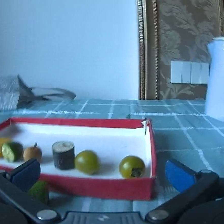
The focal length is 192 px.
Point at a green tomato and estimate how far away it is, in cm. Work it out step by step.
Pixel: (132, 167)
Edge pixels: (118, 168), (144, 164)
Apparent size = sqrt((144 - 118)^2 + (168 - 164)^2) = 26 px
True size: about 3.4 cm
Distance from the camera = focal length * true size / apparent size = 192 * 3.4 / 26 = 25.1 cm
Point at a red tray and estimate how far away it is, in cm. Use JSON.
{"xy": [83, 185], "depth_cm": 21.0}
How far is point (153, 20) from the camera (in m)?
0.670
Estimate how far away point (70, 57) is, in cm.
80.3
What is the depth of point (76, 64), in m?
0.809
